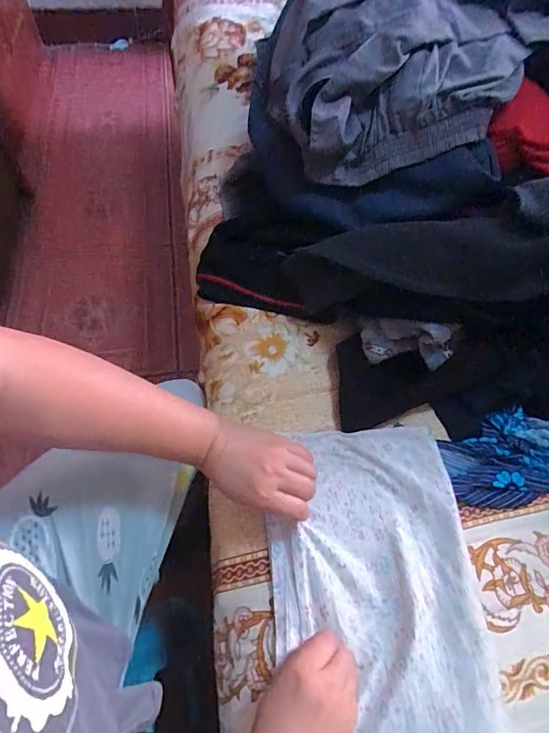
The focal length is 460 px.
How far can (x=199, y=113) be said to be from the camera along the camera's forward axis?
84.4 centimetres

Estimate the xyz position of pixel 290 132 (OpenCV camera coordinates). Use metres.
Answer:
(0.020, -0.284, 0.533)

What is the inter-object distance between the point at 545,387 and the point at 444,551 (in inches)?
8.53

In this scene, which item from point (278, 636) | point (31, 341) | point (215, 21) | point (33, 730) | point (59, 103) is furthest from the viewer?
point (59, 103)

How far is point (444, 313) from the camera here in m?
0.48

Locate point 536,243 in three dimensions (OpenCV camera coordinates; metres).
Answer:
(0.249, -0.117, 0.422)

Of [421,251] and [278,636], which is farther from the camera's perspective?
[421,251]

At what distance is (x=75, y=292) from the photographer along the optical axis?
1.20 meters

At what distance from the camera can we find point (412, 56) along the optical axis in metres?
0.48

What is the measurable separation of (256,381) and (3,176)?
1089 mm

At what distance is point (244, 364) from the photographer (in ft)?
1.83

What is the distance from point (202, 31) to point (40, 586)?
105.4 cm

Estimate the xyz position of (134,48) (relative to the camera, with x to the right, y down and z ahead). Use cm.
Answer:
(-59.6, -136.0, 187.4)

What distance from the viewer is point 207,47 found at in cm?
87.9

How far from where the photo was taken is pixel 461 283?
46.6 cm

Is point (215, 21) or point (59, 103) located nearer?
point (215, 21)

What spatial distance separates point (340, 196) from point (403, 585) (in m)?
0.42

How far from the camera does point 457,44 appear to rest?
482mm

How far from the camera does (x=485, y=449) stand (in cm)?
50.2

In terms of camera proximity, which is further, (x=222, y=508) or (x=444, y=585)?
(x=222, y=508)

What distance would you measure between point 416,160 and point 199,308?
0.32 meters

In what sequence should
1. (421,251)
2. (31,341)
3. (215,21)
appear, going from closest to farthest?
(31,341) → (421,251) → (215,21)

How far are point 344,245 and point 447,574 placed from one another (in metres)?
0.35
